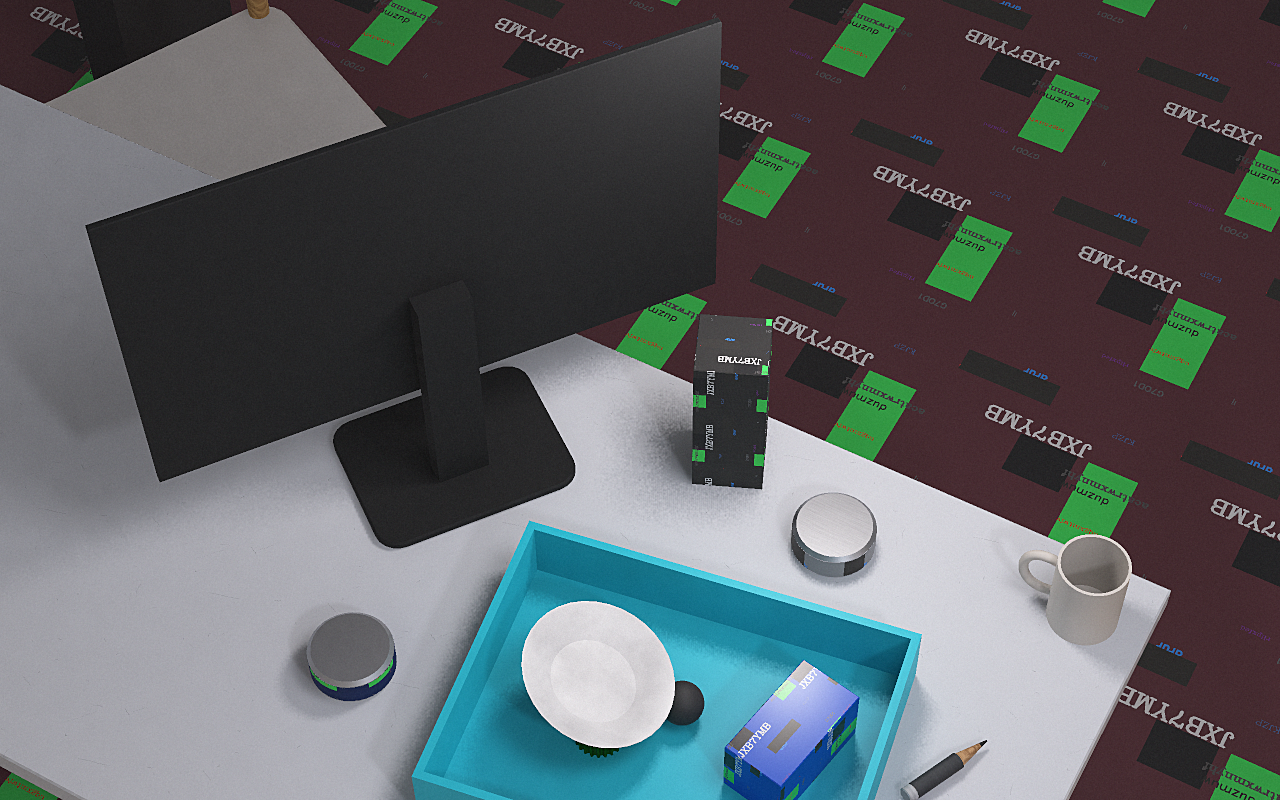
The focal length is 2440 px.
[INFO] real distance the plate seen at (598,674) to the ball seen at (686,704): 0.3 ft
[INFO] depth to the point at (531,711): 7.7 ft
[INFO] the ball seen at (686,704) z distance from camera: 7.6 ft
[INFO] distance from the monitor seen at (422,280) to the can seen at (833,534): 1.6 ft
